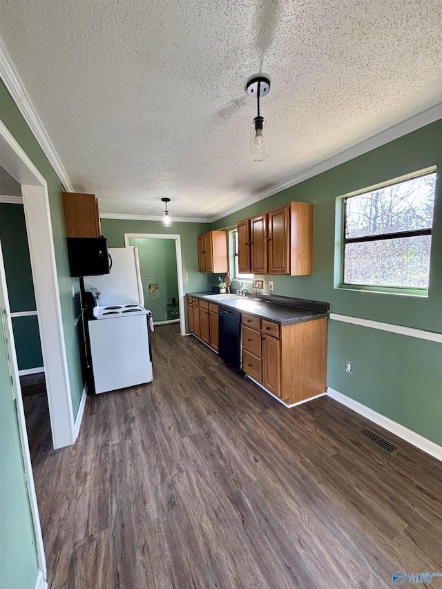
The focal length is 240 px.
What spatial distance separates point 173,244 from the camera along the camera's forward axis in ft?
20.3

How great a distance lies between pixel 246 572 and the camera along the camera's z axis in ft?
3.80

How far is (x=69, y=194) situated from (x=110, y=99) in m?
1.48

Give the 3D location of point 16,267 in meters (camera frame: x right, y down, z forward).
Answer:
(-2.95, -0.39, 3.42)

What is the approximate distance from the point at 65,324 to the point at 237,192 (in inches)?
109

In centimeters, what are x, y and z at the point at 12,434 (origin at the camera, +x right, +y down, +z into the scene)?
(-87, 58, 99)

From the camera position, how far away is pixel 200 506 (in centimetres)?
149

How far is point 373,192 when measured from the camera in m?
2.21

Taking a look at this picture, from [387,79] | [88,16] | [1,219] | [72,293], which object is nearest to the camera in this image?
[88,16]

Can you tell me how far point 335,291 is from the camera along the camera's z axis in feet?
8.30

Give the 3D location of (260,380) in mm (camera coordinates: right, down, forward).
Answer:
(471, 1024, 2812)

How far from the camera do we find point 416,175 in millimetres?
1855

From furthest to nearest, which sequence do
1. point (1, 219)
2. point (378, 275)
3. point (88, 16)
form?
point (1, 219), point (378, 275), point (88, 16)

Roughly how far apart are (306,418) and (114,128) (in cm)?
297

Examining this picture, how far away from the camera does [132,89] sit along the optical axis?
136cm

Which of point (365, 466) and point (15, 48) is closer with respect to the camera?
point (15, 48)

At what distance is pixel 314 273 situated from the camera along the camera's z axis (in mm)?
2781

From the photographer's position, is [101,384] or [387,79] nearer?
[387,79]

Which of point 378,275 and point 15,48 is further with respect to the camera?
point 378,275

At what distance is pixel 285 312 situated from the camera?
109 inches

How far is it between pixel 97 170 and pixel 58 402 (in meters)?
2.29

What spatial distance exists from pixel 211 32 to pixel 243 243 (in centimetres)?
258

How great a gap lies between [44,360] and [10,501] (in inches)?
49.8
